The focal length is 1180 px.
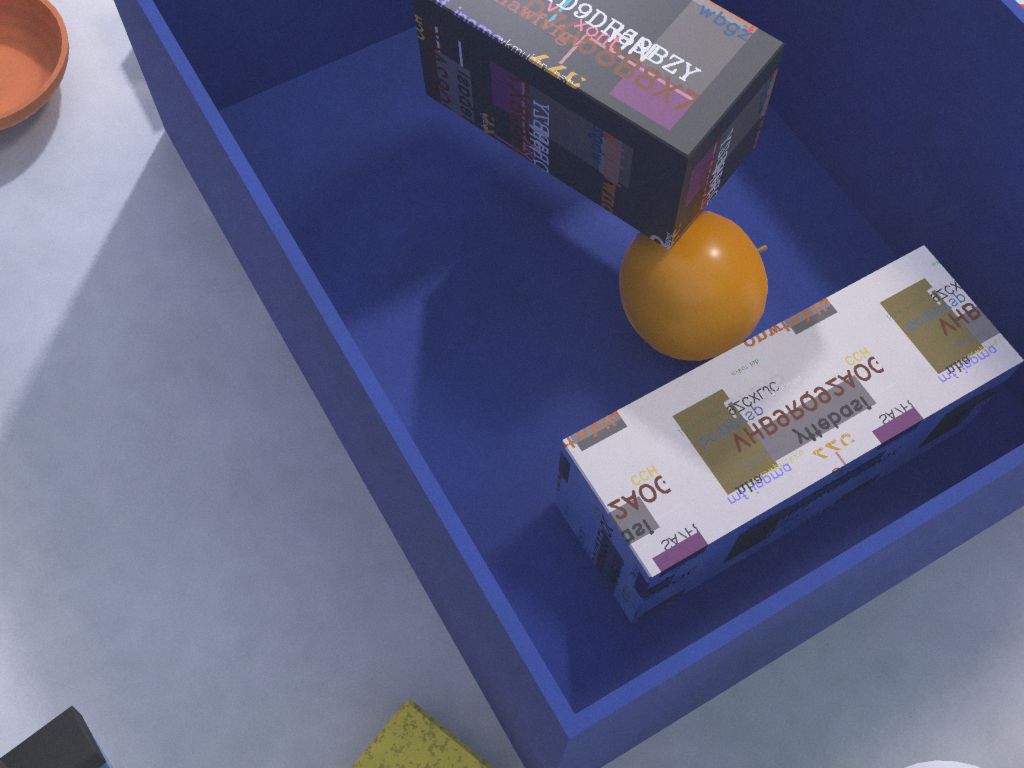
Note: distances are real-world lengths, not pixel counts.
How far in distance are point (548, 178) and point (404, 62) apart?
11.1cm

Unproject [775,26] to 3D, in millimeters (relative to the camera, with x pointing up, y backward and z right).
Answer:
(185, -612, 136)

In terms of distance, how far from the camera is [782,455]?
0.484 metres

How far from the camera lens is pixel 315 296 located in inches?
15.88

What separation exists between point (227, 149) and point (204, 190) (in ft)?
0.569

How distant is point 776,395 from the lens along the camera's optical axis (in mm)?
496

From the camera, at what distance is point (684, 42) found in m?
0.483

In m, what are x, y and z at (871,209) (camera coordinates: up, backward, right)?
(0.090, -0.611, 0.186)

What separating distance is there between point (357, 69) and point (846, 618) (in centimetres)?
38.8

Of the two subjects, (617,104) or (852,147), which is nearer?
(617,104)

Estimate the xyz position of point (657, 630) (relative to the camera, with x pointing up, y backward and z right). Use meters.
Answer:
(-0.109, -0.525, 0.065)

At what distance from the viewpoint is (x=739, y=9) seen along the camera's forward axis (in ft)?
2.081

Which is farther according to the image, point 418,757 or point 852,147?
point 852,147

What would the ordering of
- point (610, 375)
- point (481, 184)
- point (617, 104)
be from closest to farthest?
1. point (617, 104)
2. point (610, 375)
3. point (481, 184)

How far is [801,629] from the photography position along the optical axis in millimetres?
462

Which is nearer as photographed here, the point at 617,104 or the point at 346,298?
the point at 617,104

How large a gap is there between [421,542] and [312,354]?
0.314 feet

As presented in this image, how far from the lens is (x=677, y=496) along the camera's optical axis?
476 millimetres

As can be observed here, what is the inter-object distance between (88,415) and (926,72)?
1.375 ft

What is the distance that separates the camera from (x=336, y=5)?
0.624 m

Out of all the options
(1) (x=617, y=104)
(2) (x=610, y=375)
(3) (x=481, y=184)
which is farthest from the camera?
(3) (x=481, y=184)

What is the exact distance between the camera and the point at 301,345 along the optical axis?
1.692 feet

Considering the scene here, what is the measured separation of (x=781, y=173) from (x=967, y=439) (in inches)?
6.72
